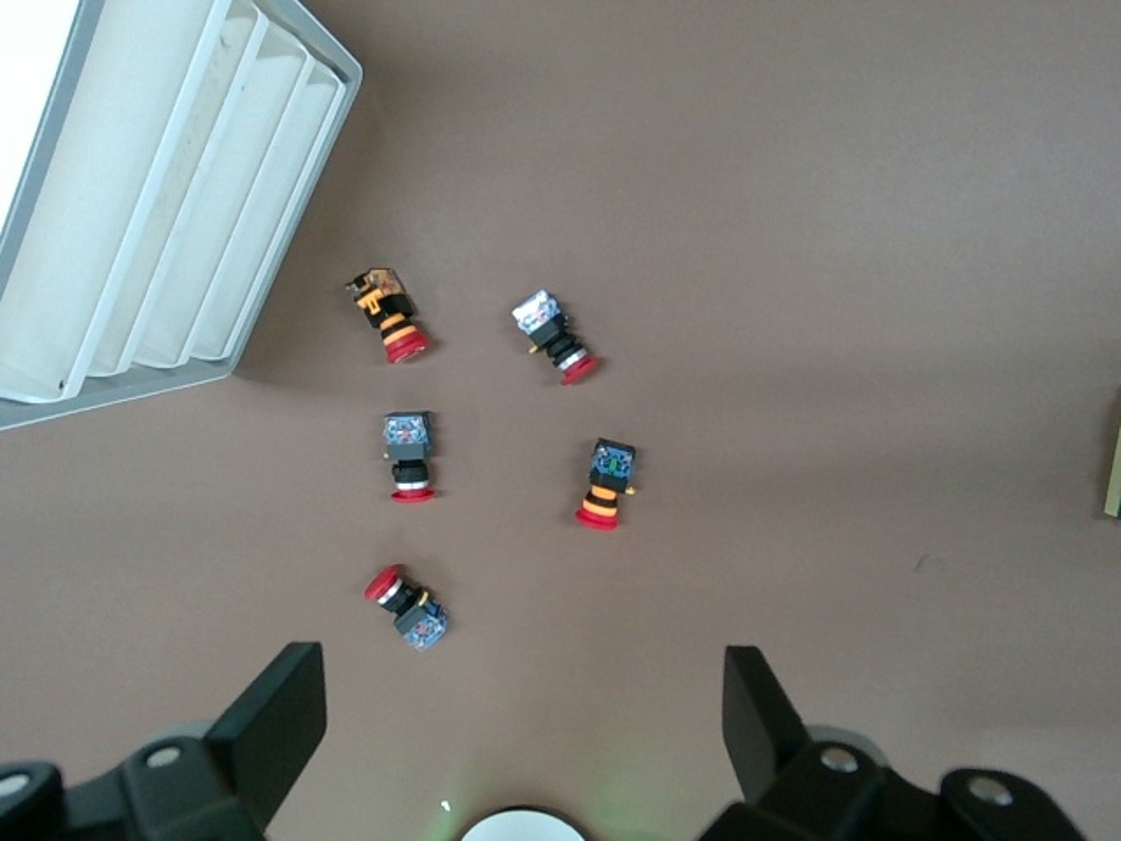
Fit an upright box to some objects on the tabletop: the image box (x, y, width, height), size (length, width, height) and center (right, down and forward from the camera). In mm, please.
- small toy figure: [345, 268, 82, 95], [76, 37, 35], [-141, -89, 576] mm
- small toy figure: [511, 289, 88, 96], [80, 39, 28], [-5, -69, 579] mm
- small toy figure: [364, 566, 84, 84], [80, 38, 30], [-138, 170, 627] mm

